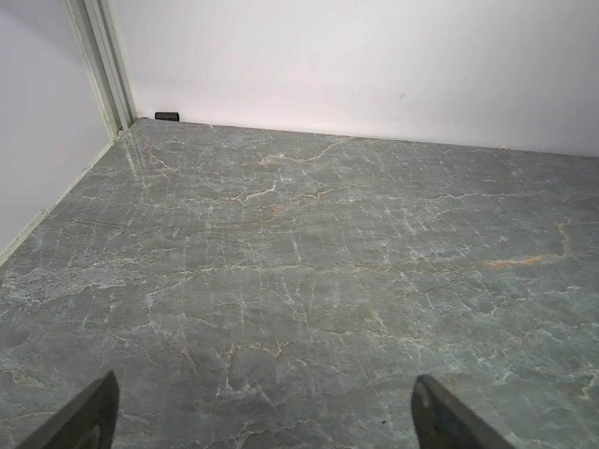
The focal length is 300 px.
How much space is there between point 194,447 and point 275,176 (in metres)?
0.247

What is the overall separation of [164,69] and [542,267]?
47.0cm

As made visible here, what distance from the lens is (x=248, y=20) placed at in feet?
1.192

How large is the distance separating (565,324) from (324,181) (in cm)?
22.0

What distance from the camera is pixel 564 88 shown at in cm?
40.8

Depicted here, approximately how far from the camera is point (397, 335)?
22.0 cm

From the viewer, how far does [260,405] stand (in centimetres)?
17.5

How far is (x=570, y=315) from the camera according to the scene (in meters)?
0.250

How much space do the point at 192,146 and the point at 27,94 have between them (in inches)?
6.96

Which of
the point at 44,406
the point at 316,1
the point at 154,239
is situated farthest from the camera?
the point at 316,1

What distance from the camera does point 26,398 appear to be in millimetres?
156

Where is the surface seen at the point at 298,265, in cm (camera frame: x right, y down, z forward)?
(-0.3, 3.2, 25.2)

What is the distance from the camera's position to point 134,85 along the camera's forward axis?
408 mm

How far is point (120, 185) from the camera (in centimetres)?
30.0

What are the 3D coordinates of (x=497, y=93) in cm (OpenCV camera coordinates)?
(24.2, -15.3, 41.4)

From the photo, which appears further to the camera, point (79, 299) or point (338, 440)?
point (79, 299)

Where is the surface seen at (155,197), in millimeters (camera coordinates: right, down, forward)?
(-151, -26, 292)

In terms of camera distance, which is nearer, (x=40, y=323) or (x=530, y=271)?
(x=40, y=323)

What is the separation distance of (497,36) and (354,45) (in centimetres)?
15.6

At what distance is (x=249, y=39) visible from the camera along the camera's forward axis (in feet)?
1.232

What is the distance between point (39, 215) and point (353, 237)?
344mm

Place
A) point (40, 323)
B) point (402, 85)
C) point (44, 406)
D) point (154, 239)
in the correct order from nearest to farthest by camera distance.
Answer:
point (44, 406) → point (40, 323) → point (154, 239) → point (402, 85)
